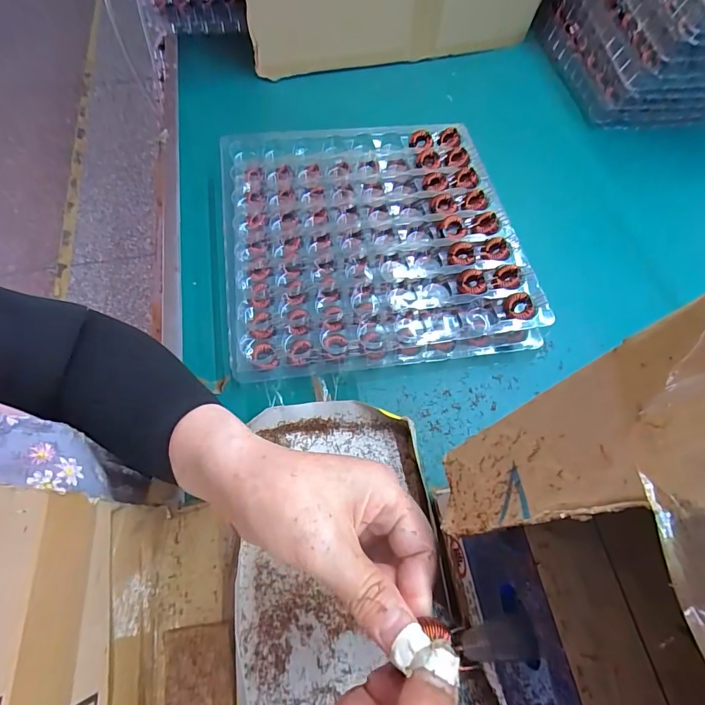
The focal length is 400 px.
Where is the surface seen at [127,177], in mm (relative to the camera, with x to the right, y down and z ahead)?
(-842, -655, 1495)

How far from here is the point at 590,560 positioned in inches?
6.01

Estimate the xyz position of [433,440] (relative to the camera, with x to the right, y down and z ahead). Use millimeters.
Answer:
(72, 78, 355)

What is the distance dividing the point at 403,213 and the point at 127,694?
43.9 centimetres

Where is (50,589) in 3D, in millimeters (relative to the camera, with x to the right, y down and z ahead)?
(-139, 109, 185)

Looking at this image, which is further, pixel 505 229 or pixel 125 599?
pixel 505 229

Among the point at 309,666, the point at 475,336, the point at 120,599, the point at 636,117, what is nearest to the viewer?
the point at 120,599

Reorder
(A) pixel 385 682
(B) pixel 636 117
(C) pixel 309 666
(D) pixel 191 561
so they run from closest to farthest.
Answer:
(A) pixel 385 682 → (C) pixel 309 666 → (D) pixel 191 561 → (B) pixel 636 117

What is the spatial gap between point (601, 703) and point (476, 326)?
0.277 metres

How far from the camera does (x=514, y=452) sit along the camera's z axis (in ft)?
0.562

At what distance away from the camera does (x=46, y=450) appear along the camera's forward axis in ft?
0.779

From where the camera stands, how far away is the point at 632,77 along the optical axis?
1.647ft

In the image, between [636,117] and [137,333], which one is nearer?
[137,333]

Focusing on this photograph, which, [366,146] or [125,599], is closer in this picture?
[125,599]

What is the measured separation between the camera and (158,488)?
12.26 inches

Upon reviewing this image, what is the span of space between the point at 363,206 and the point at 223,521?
1.089 ft

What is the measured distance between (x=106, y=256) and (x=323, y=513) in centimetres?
146.4

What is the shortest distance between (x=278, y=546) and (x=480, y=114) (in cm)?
67.2

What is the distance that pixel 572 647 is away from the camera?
14.0cm

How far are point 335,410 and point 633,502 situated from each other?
25.3 cm

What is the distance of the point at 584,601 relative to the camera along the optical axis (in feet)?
0.482

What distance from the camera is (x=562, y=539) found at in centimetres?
15.5

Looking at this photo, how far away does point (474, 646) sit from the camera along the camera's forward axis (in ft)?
0.570
